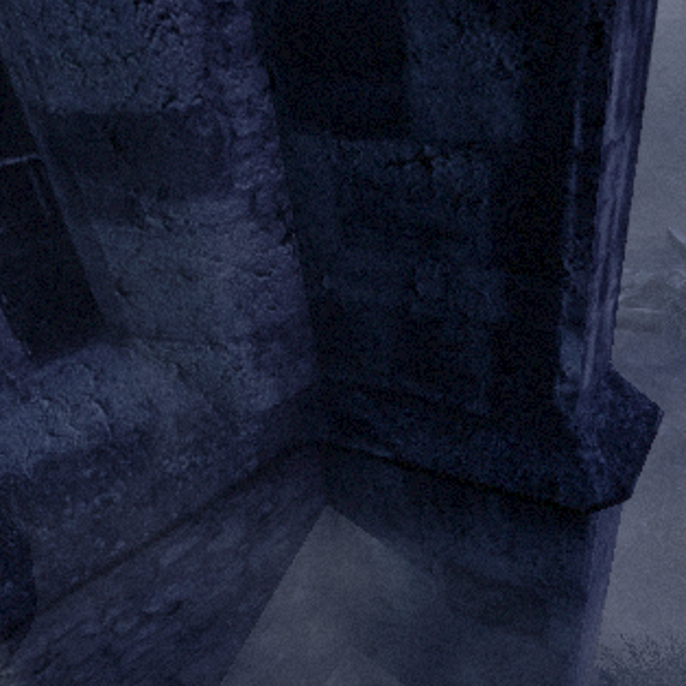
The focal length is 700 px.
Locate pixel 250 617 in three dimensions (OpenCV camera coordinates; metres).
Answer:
(-0.44, 1.30, 3.17)

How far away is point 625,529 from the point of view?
4.98 metres

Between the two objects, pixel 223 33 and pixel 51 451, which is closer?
pixel 223 33

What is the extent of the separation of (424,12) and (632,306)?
22.9 feet

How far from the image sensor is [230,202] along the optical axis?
101 inches

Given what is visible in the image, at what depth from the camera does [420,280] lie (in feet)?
8.47

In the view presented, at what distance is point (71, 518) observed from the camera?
8.26 ft

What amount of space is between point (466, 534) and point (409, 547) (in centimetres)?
35

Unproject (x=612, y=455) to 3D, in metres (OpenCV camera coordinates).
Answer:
(1.02, 0.43, 2.53)

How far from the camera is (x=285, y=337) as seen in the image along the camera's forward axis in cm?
287

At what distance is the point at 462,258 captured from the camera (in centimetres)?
245

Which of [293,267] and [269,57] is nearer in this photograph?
[269,57]

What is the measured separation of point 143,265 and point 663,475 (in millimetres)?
4991

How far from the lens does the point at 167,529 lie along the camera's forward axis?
106 inches

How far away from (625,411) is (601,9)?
145 cm

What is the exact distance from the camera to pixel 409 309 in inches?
105

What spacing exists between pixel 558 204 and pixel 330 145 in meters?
0.80

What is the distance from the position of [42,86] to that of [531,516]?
2.21m

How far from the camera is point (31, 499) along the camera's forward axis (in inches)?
99.0

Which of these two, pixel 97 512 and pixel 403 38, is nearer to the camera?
pixel 403 38

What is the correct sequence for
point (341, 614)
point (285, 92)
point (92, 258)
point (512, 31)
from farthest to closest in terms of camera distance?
point (341, 614) → point (92, 258) → point (285, 92) → point (512, 31)

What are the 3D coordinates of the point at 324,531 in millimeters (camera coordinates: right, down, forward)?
(-88, 942, 3354)

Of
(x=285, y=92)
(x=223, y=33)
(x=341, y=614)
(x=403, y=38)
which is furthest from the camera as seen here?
(x=341, y=614)
